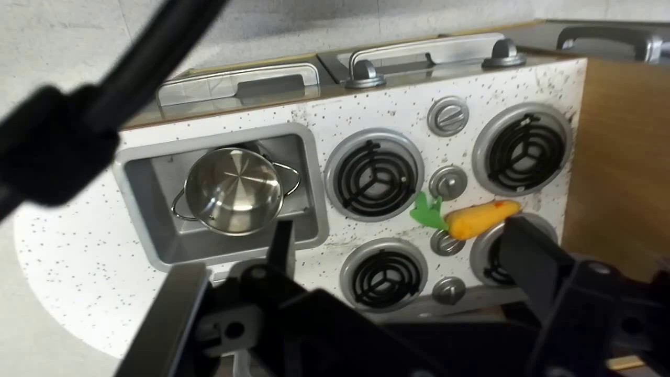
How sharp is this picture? Mostly clear, with blurry dark parts up close
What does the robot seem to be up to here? It seems to be handling toy food and cookware in a play kitchen, though the exact task isn't clear.
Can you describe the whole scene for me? A toy kitchen with a speckled white countertop is seen from above, with a shiny metal pot sitting in a grey sink on the left. On the right are four black coil burners with grey knobs, and an orange toy carrot with a green top lies across them. Black gripper parts fill the bottom edge, and a blurry dark shape hangs in the upper left.
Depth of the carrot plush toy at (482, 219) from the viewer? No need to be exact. It's about 549 millimetres away.
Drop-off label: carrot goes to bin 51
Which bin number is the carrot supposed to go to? Bin 51
